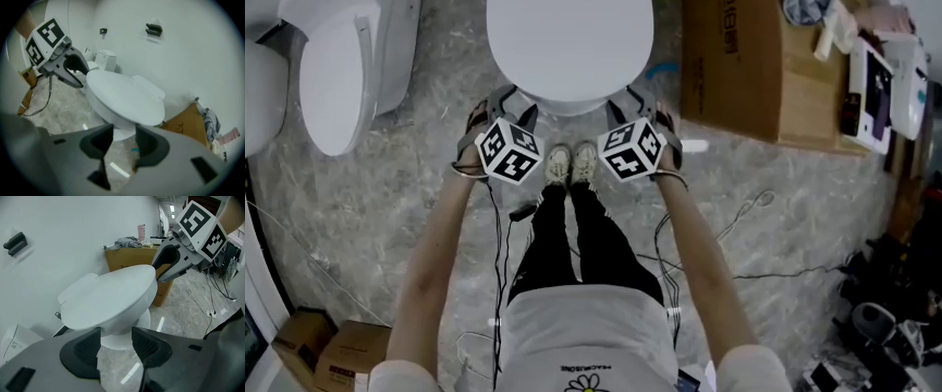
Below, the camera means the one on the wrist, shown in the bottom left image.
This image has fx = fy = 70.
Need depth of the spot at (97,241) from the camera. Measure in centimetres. 65.2 cm.
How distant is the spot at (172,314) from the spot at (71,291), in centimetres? 108.7 cm.
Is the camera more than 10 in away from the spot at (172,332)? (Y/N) Y.
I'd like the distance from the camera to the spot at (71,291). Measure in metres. 0.461 m.
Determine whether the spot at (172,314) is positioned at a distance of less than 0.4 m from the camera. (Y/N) N.
